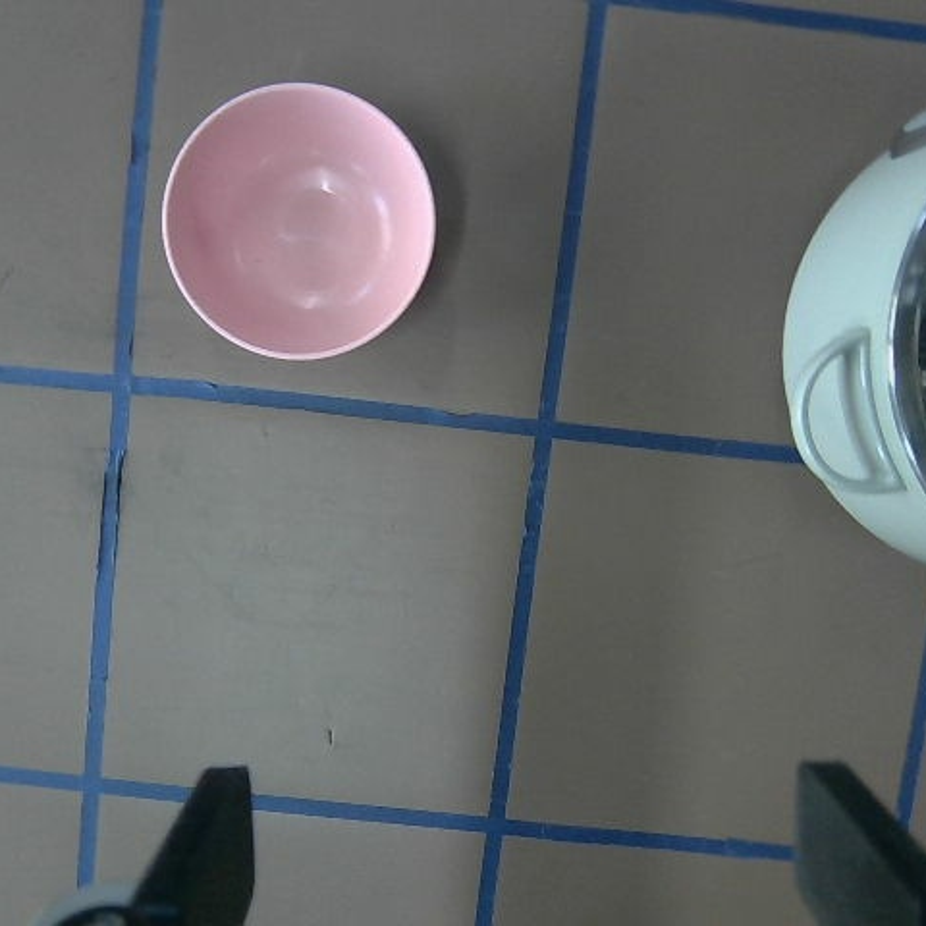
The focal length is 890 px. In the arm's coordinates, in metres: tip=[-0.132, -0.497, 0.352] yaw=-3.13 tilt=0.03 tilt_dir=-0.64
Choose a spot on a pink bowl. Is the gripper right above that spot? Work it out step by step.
Pink bowl: pixel (299, 207)
Spot straight below the gripper: (486, 513)
Gap right in the picture: about -0.100 m
Gap up in the picture: about 0.170 m
Picture right, in the arm's axes = (cos(yaw), sin(yaw)) = (cos(-3.13), sin(-3.13)) = (-1.000, -0.012)
Picture up, in the arm's axes = (-sin(yaw), cos(yaw)) = (0.012, -1.000)
Move = gap right * picture right + gap up * picture up = -0.100 * (-1.000, -0.012) + 0.170 * (0.012, -1.000) = (0.102, -0.169) m
Target = tip + move = (-0.132, -0.497) + (0.102, -0.169) = (-0.030, -0.666) m
Length of the move = sqrt(0.102^2 + (-0.169)^2) = 0.197 m
Lined up (within 0.02 m)? 0.197 >= 0.02, so no
